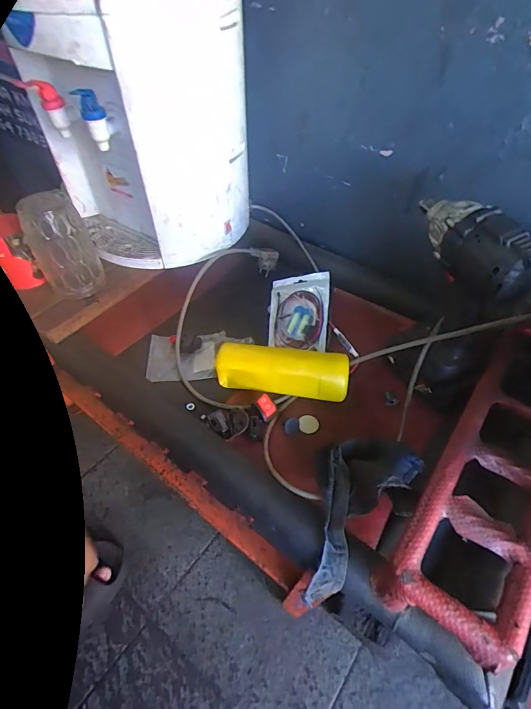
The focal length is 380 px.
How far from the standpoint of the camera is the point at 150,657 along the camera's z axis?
23.30 inches

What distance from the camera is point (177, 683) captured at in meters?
0.573

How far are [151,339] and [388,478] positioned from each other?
38.6 centimetres

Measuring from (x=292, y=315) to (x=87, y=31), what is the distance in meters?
0.409

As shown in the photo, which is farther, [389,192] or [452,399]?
[389,192]

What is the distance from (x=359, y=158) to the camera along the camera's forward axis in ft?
1.835

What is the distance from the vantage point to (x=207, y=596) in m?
0.648

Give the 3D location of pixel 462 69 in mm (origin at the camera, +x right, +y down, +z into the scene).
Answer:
(220, -318, 423)

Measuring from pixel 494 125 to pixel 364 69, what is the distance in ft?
0.615

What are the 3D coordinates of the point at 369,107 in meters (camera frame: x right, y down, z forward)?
(0.144, -0.341, 0.523)

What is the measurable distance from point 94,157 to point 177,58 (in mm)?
207

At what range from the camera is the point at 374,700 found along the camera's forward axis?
563mm

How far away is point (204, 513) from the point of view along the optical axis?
1.975 feet

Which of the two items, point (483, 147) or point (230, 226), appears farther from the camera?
point (230, 226)

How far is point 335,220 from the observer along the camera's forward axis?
65.4 cm

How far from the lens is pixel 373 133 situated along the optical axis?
52.5 cm

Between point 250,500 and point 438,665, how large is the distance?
0.686 feet

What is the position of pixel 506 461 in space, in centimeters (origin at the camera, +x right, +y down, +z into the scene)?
(23.5, 10.4, 36.9)

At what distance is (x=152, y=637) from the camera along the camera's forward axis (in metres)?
0.608

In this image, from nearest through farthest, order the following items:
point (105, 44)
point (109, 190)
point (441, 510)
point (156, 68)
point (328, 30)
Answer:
point (441, 510) → point (105, 44) → point (156, 68) → point (328, 30) → point (109, 190)

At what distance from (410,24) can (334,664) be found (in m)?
0.877

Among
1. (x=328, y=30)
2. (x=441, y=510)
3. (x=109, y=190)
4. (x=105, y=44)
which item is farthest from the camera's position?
(x=109, y=190)

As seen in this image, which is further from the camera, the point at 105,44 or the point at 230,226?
the point at 230,226
